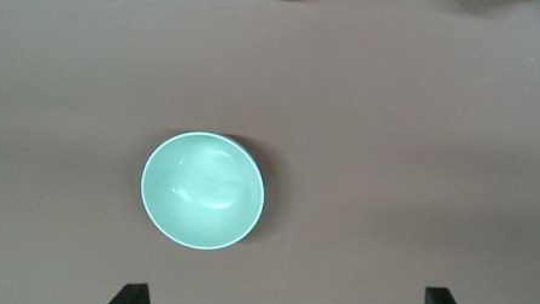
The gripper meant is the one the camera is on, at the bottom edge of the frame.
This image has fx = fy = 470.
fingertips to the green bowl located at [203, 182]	16.2 inches.
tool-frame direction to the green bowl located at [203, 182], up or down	Down.
